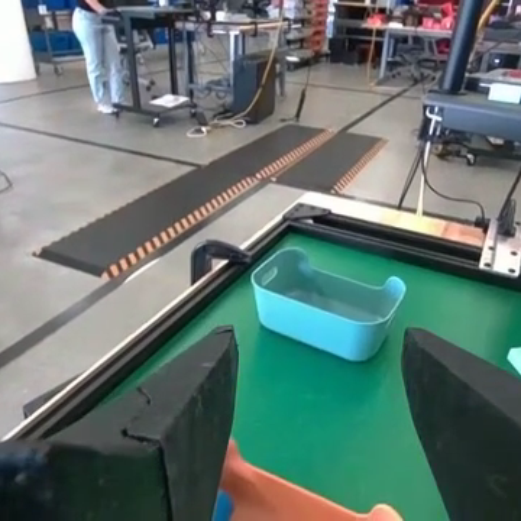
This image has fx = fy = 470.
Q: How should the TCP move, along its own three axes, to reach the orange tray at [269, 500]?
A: Left by 17 millimetres, down by 210 millimetres, forward by 153 millimetres.
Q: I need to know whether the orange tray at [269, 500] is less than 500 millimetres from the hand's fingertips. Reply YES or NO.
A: YES.
